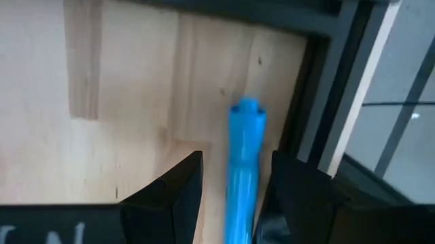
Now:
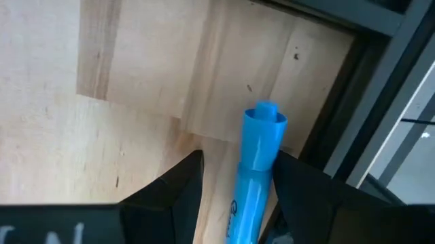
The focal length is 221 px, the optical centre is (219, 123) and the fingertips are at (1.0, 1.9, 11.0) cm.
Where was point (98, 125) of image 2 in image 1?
[93, 143]
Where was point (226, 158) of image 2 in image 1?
[213, 157]
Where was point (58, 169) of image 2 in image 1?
[60, 185]
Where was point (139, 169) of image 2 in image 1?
[135, 177]
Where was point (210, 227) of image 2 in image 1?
[207, 222]
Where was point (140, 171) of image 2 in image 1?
[136, 179]
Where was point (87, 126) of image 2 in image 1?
[83, 145]
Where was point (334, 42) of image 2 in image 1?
[291, 44]
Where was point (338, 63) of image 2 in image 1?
[297, 61]
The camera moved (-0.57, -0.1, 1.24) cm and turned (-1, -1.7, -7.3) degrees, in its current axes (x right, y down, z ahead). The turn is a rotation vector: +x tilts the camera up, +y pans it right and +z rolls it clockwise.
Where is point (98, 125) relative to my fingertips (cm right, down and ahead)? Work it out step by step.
Same point in image 1: (93, 143)
Lens distortion: small
Without the rotation = (93, 143) rotated by (1, 1.7, 7.3) degrees = (100, 123)
Disparity in x = 100 - 98 = 2 px, too small to triangulate
Estimated depth ~ 9.7 cm
Right of the camera = (x - centre x) * depth / focal length = (98 - 219) * 9.7 / 221 = -5.3 cm
Down from the camera = (y - centre y) * depth / focal length = (125 - 123) * 9.7 / 221 = 0.1 cm
Offset = (right, down, depth) - fingertips = (-5.3, 0.1, 9.7) - (1.0, 1.9, 11.0) = (-6.3, -1.8, -1.3) cm
Is that point where the fingertips would close? no
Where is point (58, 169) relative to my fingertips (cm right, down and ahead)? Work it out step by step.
Same point in image 1: (60, 185)
Lens distortion: small
Without the rotation = (60, 185) rotated by (1, 1.7, 7.3) degrees = (64, 160)
Disparity in y = 160 - 169 = -9 px, too small to triangulate
Estimated depth ~ 10.4 cm
Right of the camera = (x - centre x) * depth / focal length = (58 - 219) * 10.4 / 221 = -7.6 cm
Down from the camera = (y - centre y) * depth / focal length = (169 - 123) * 10.4 / 221 = 2.2 cm
Offset = (right, down, depth) - fingertips = (-7.6, 2.2, 10.4) - (1.0, 1.9, 11.0) = (-8.6, 0.3, -0.6) cm
Is that point where the fingertips would close? no
